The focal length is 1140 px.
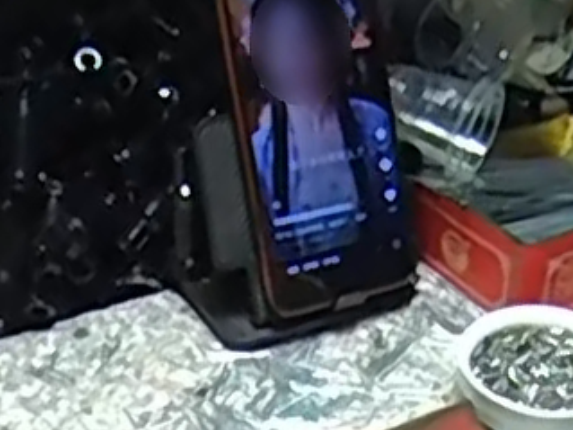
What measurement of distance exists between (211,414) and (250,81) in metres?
0.146

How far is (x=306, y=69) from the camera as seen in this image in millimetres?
515

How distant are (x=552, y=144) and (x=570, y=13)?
0.735 ft

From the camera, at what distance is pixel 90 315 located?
54.9 cm

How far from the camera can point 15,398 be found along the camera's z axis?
49.4 centimetres

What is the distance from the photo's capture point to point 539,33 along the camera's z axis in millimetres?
866

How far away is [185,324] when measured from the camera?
540mm

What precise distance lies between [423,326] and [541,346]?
67 millimetres

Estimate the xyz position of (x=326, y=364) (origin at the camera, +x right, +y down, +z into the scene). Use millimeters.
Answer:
(18, 68, 513)

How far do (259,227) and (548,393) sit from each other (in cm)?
14.6

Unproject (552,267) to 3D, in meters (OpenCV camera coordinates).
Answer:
(0.125, 0.024, 0.529)

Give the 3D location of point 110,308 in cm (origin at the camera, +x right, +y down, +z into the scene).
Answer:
(-8.5, 4.5, 55.3)

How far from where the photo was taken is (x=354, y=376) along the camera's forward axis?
505mm

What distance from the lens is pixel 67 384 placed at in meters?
0.503

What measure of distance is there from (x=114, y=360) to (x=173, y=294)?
54mm

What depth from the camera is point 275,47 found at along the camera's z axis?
0.509 metres

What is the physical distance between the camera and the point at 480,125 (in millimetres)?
584

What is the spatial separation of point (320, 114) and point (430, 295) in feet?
0.372

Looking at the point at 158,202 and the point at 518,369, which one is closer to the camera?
the point at 518,369

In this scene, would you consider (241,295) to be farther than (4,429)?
Yes
